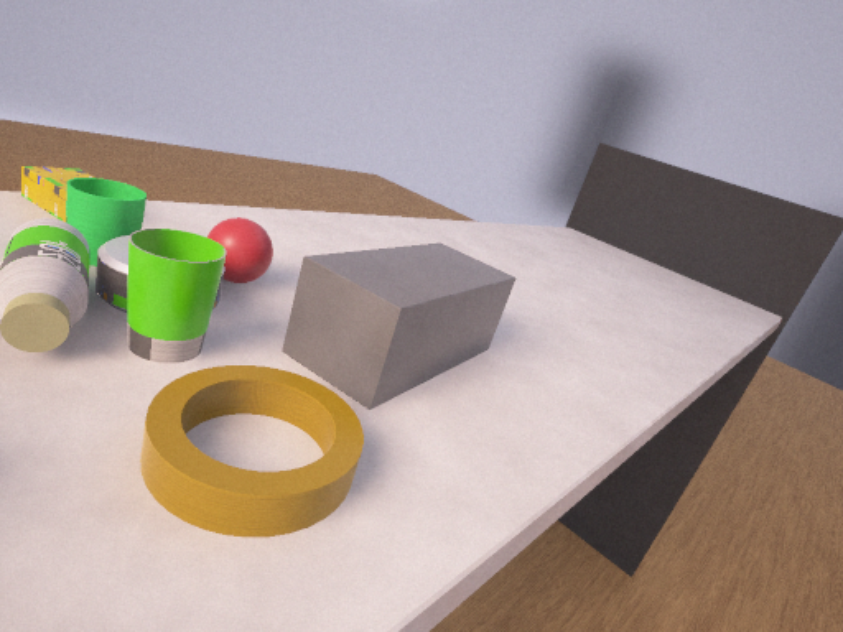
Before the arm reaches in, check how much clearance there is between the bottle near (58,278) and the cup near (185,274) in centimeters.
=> 2 cm
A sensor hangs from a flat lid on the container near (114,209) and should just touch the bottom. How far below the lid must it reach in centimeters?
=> 5 cm
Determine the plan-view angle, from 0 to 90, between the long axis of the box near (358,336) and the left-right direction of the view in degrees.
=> 56°
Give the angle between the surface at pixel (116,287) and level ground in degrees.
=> 90°
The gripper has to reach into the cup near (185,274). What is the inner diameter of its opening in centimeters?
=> 5 cm
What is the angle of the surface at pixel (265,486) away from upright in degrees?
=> 89°
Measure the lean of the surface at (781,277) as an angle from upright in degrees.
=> 0°
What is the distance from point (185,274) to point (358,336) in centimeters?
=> 11 cm
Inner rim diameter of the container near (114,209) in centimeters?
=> 5 cm
